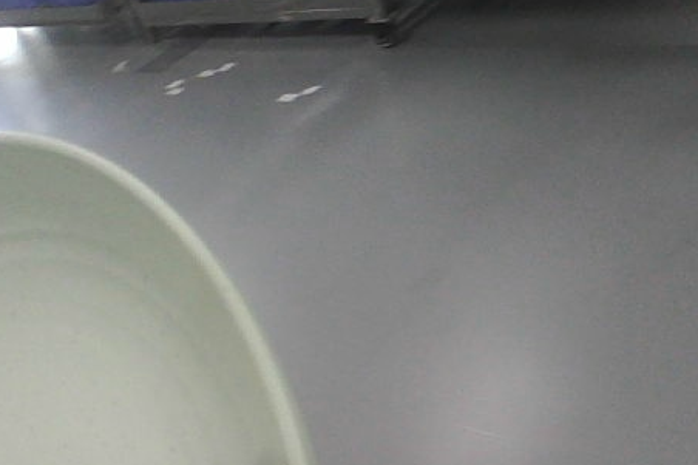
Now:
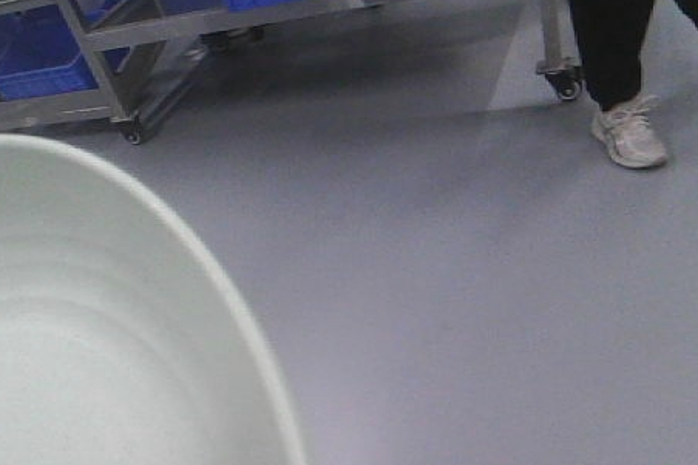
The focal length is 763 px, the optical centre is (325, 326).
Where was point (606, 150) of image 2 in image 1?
out of view
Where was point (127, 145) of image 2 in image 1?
[376, 48]
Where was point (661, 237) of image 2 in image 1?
out of view
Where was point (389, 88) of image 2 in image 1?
[657, 13]
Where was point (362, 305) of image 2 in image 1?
[591, 217]
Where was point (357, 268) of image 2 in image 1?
[592, 182]
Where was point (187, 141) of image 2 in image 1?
[436, 48]
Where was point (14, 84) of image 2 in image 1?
out of view
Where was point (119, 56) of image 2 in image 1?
out of view
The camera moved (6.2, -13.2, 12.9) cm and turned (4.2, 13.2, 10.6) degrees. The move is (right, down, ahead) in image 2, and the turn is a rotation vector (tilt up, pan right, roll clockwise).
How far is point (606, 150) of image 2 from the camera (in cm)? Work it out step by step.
In image 1: out of view, so can't triangulate
Depth by eye ≈ 182.7 cm
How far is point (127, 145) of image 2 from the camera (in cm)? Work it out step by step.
In image 1: (376, 48)
Lens distortion: small
Without the rotation = (376, 48) rotated by (-4.2, -13.2, -10.6) degrees = (154, 117)
Shift in y = 117 - 145 = -28 px
Pixels from centre = 117 - 326 = -209 px
Depth = (focal length × move down - pixels from centre × move ahead) / shift = (763 × (-13.2) - (-209) × 12.9) / (-28) = (-10071.6 - (-2696.1)) / (-28) = -7375.5 / (-28) = 263.4 cm
